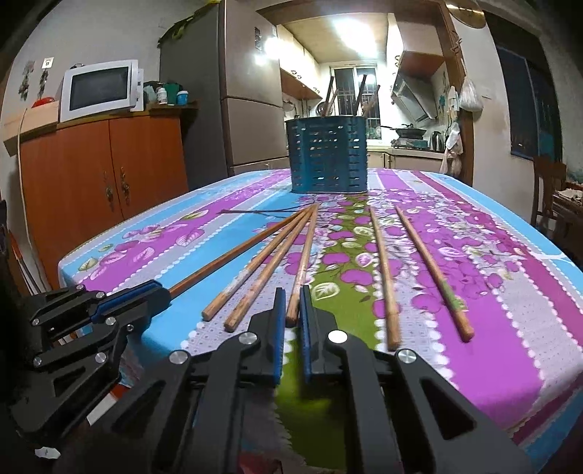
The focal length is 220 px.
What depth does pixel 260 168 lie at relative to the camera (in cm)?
117.6

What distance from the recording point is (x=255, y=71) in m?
0.98

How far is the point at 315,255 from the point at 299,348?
9.8cm

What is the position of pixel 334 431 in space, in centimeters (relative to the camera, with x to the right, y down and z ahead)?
(1.8, 8.3, 7.0)

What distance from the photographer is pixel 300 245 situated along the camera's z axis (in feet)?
0.68

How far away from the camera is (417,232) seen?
0.21m

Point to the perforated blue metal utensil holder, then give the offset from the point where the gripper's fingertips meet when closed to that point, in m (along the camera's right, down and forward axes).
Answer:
(328, 157), offset (0.061, -0.182, 0.239)

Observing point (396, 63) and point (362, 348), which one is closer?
point (362, 348)

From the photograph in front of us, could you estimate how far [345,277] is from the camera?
0.16 m

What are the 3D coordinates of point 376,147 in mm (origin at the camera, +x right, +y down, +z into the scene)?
(1223, -1359, 2888)

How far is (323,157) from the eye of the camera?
37.1 centimetres

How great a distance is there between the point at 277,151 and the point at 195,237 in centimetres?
119.2

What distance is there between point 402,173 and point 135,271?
0.71 metres

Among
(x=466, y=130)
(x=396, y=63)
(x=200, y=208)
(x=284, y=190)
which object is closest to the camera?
(x=200, y=208)

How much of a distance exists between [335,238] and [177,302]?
15.3cm

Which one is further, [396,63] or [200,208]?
[396,63]

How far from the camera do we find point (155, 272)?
18.1 centimetres

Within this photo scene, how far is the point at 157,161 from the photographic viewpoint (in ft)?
2.78

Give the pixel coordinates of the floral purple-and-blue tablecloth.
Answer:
(510, 292)
